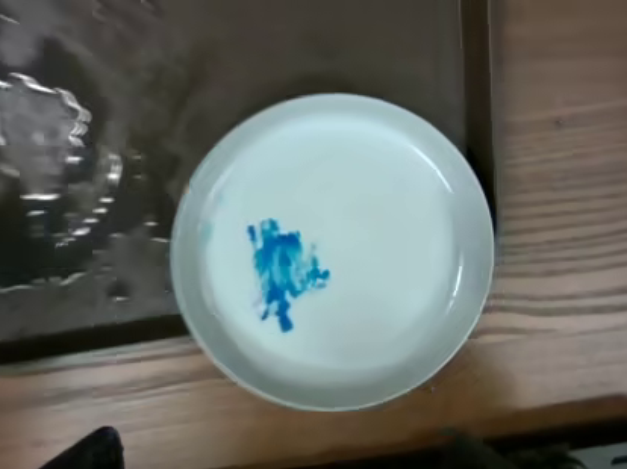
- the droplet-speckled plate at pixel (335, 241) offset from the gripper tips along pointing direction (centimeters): 21
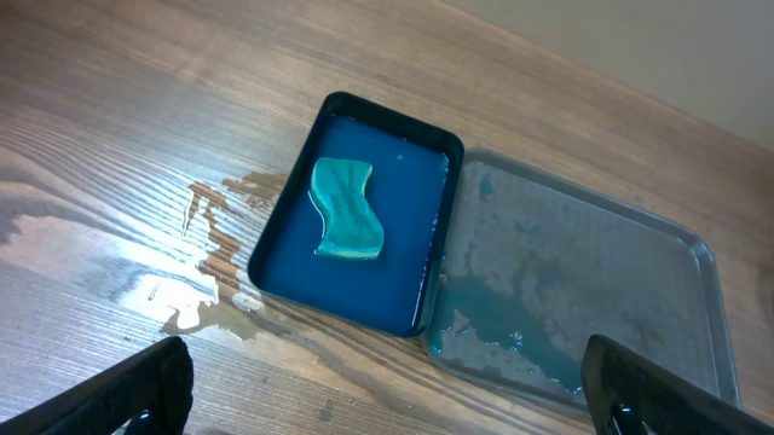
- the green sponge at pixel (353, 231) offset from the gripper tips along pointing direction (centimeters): 30
